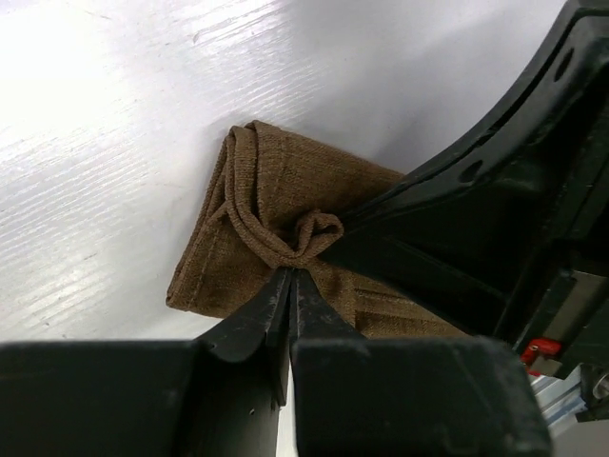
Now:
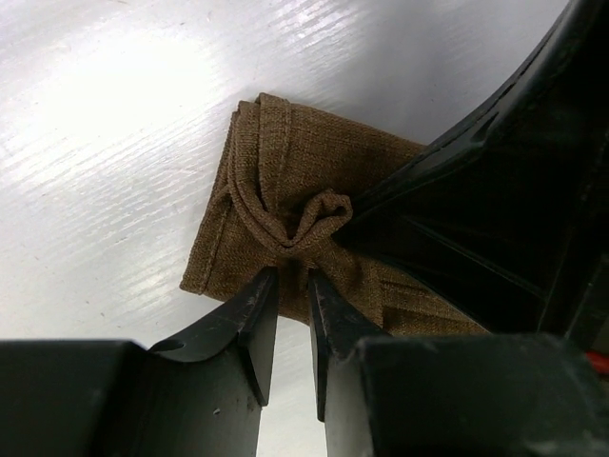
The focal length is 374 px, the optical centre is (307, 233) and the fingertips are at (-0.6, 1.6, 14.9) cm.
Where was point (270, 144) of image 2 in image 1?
[268, 169]
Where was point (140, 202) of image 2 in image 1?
[114, 217]
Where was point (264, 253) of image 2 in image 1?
[250, 269]
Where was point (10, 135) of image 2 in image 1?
out of view
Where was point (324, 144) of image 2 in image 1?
[313, 169]
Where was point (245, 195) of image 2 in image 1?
[246, 215]
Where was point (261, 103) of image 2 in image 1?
[257, 130]
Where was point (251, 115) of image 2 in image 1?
[248, 141]
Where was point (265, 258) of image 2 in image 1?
[251, 273]
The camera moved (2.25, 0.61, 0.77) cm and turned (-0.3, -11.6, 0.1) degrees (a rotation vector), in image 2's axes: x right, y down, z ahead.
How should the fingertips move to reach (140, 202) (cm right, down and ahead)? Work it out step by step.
In image 1: (114, 217)
Lens distortion: small
Without the rotation = (114, 217) rotated by (0.3, 11.6, -0.1) degrees = (202, 217)
Disparity in x = 202 - 140 = 62 px
Pixels from centre = 202 - 307 = -105 px
Depth = (focal length × move right - pixels from centre × move ahead) / disparity = (374 × 2.25 - (-105) × 0.77) / 62 = (841.5 - (-80.85)) / 62 = 922.35 / 62 = 14.9 cm
Right of the camera = (x - centre x) × depth / focal length = (140 - 307) × 14.9 / 374 = -6.7 cm
Down from the camera = (y - centre y) × depth / focal length = (202 - 233) × 14.9 / 374 = -1.2 cm
Offset = (right, down, depth) - fingertips = (-6.7, -1.2, 14.9) - (-0.6, 1.6, 14.9) = (-6.1, -2.8, 0.0) cm
If I closed now, would that point be between the fingertips? no
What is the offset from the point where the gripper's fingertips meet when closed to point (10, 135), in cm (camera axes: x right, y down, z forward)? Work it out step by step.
In image 1: out of view, so can't triangulate
Depth ≈ 13.6 cm
Right of the camera = (x - centre x) × depth / focal length = (10 - 307) × 13.6 / 374 = -10.8 cm
Down from the camera = (y - centre y) × depth / focal length = (135 - 233) × 13.6 / 374 = -3.6 cm
Offset = (right, down, depth) - fingertips = (-10.8, -3.6, 13.6) - (-0.6, 1.6, 14.9) = (-10.2, -5.2, -1.3) cm
If I closed now, would that point be between the fingertips? no
